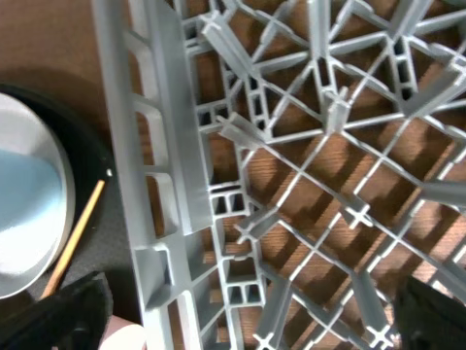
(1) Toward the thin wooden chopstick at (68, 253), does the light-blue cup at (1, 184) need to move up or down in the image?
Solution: down
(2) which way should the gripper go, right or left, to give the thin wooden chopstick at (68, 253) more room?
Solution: right
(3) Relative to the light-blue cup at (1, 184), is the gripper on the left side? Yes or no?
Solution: no
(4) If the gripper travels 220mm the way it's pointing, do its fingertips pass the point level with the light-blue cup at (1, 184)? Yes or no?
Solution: yes
